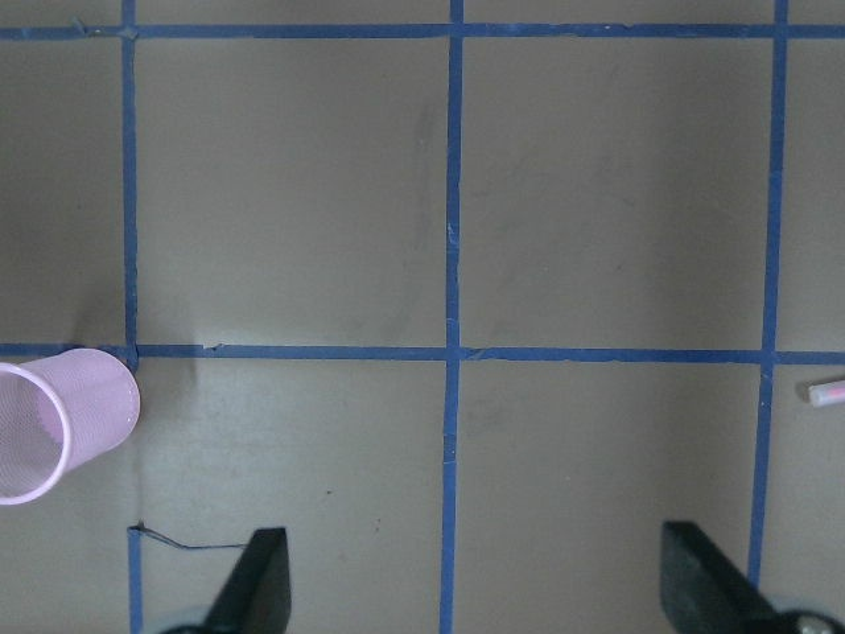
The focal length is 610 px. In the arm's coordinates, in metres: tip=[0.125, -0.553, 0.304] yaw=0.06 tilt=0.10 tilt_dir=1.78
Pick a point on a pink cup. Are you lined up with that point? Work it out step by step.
Pink cup: pixel (71, 403)
Going straight down, the gripper lands at: (449, 388)
Offset right in the image ≈ -0.241 m
Offset up in the image ≈ 0.005 m, after correcting for the viewing angle (in raw pixels, the point is below the landing spot)
Image right, in the arm's axes = (cos(yaw), sin(yaw)) = (cos(0.06), sin(0.06)) = (0.998, 0.060)
Image up, in the arm's axes = (-sin(yaw), cos(yaw)) = (-0.060, 0.998)
Move = offset right × image right + offset up × image up = -0.241 × (0.998, 0.060) + 0.005 × (-0.060, 0.998) = (-0.241, -0.009) m
Goal = tip + move = (0.125, -0.553) + (-0.241, -0.009) = (-0.116, -0.562) m
Distance to move = √((-0.241)² + (-0.009)²) = 0.241 m
Lined up (within 0.02 m)? 0.241 ≥ 0.02, so no
